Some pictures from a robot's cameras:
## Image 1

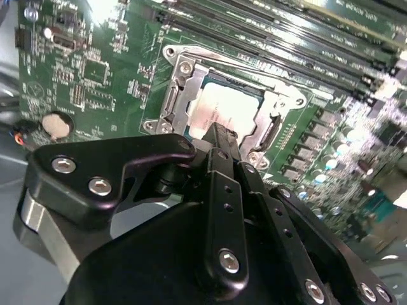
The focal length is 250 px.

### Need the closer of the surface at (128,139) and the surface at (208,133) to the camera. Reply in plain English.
The surface at (128,139) is in front.

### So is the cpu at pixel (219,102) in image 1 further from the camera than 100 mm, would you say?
yes

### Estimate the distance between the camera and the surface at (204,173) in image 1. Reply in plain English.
I'd estimate 107 mm.

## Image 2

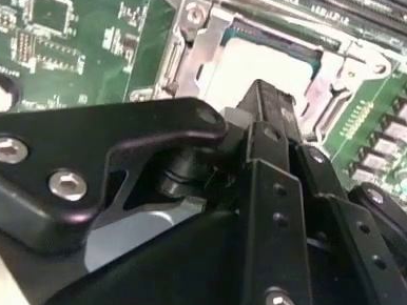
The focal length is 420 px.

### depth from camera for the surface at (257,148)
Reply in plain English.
That's 108 mm.

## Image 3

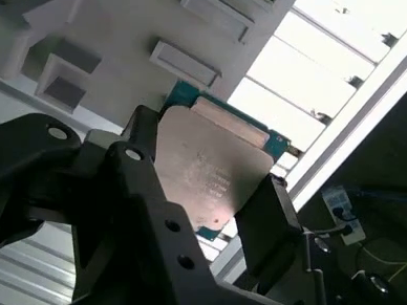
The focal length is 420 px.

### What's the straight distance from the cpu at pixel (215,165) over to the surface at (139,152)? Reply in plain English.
About 40 mm.

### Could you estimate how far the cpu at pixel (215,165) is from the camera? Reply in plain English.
Estimated at 145 mm.

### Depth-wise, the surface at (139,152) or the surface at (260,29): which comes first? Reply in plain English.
It looks like the surface at (139,152) is nearer.

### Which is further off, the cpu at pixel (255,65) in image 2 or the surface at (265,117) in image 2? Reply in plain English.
The farther one is the cpu at pixel (255,65) in image 2.

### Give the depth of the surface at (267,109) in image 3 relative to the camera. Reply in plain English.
Roughly 370 mm.

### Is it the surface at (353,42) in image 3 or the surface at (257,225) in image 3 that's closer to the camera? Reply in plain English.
The surface at (257,225) in image 3 sits closer.

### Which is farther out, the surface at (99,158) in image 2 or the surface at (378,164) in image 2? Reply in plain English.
The surface at (378,164) in image 2 is further.

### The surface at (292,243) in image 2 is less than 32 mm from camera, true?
no

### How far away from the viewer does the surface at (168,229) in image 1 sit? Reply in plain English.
Close to 73 mm.

